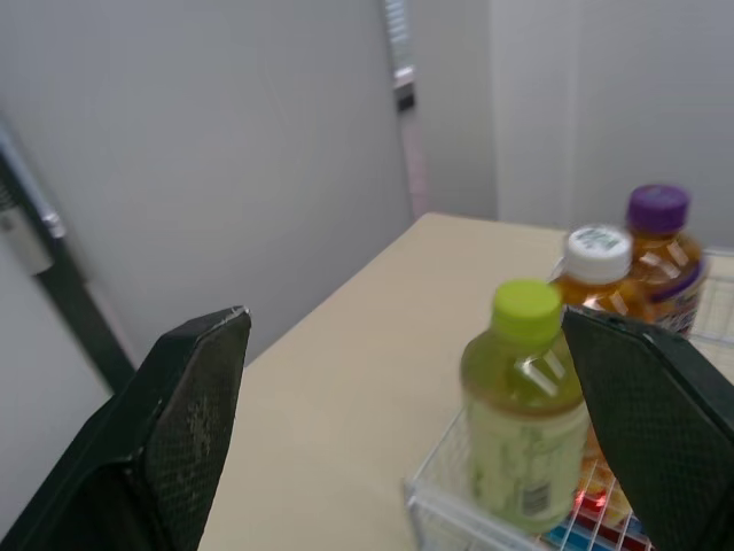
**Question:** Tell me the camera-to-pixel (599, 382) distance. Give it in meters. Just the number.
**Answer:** 0.087

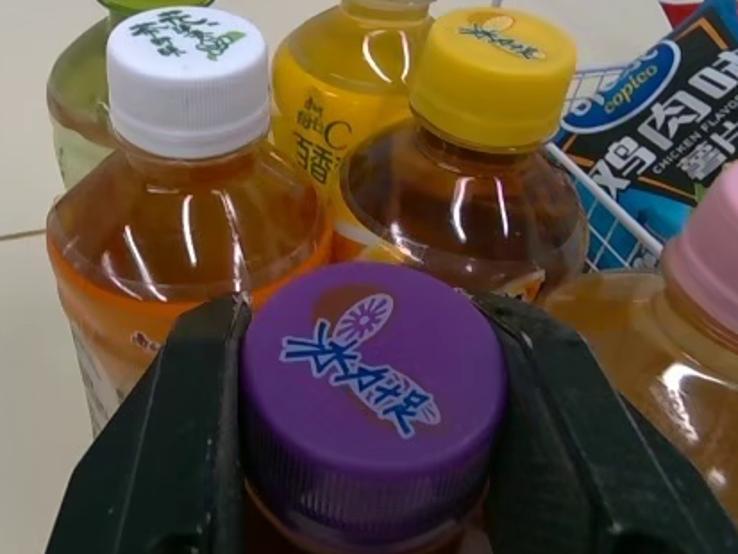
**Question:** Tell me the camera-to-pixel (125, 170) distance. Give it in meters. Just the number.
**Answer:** 0.134

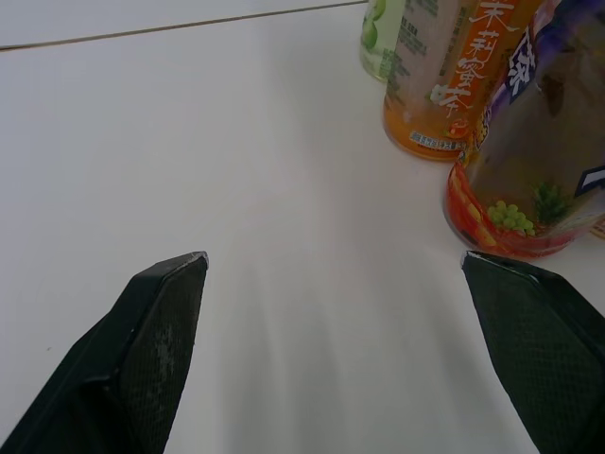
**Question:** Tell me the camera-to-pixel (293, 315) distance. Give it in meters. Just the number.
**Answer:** 0.174

